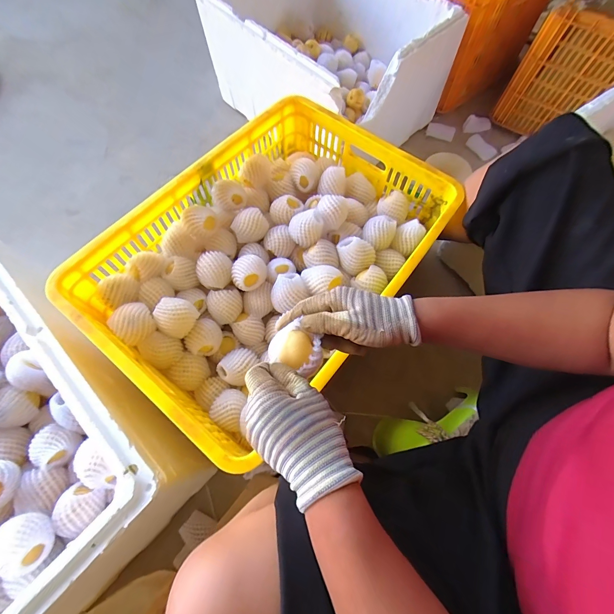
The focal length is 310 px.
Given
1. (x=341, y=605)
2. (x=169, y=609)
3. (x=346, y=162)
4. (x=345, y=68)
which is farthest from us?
(x=345, y=68)

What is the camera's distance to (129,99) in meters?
1.135

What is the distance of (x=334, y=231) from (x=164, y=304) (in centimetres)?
33.1

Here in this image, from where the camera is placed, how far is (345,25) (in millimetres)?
1050

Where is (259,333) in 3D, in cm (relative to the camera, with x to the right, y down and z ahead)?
(-8.9, 4.9, 58.7)

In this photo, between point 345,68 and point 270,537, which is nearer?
point 270,537

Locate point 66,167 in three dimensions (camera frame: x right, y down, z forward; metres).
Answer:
(-0.769, -0.447, 1.007)

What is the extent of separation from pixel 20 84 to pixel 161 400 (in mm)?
1485

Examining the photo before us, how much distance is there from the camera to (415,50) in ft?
2.412

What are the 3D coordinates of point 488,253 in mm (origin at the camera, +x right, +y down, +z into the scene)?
(286, -85, 496)

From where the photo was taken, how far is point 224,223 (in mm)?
629

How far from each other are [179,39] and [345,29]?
26.09 inches

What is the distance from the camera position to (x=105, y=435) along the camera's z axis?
15.82 inches

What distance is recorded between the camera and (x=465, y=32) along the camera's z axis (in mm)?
850

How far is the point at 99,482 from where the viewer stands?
0.414 m

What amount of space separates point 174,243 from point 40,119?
3.240 feet

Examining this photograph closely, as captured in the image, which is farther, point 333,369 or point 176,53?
point 176,53

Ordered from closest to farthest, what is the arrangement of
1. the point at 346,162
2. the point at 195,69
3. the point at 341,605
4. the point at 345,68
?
1. the point at 341,605
2. the point at 346,162
3. the point at 345,68
4. the point at 195,69

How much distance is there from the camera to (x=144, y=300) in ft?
1.769

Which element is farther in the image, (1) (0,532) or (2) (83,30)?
(2) (83,30)

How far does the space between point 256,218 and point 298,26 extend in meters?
0.841

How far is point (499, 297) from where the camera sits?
0.342 m

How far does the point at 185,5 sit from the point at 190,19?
107 mm
